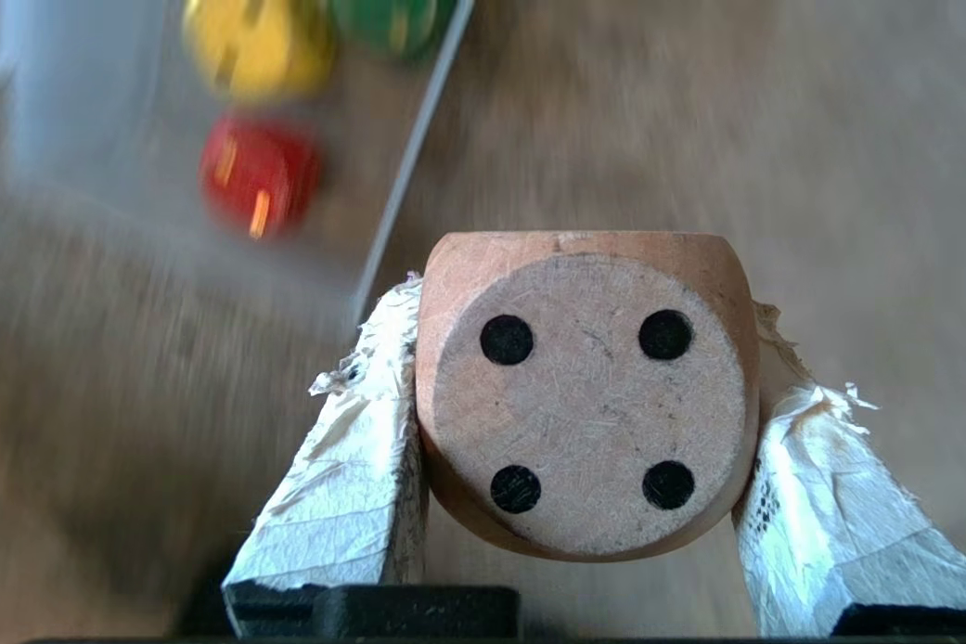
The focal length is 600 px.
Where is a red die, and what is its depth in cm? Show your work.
Position in the image: (261, 161)
Opposite edges: (234, 222), (278, 126)
Size in the image = sqrt((278 - 234)**2 + (222 - 126)**2) = 106 px
True size ~ 5.8 cm
Depth = focal length * true size / size in the image = 600 * 5.8 / 106 = 32.8 cm
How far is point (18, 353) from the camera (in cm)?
45.1
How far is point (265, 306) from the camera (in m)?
0.414
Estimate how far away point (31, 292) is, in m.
0.424
